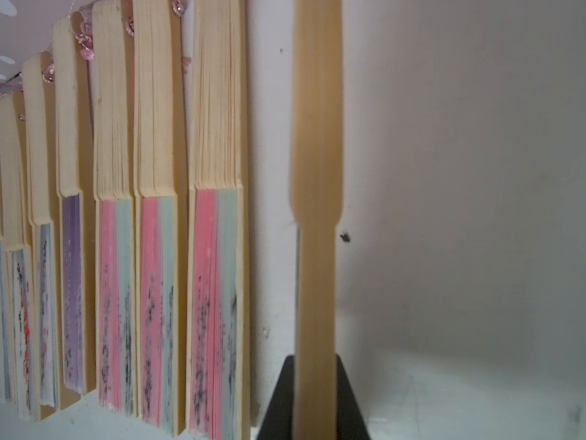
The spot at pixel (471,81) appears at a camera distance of 89mm.
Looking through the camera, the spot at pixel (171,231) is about 142mm away.
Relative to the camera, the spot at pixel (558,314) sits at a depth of 81mm.
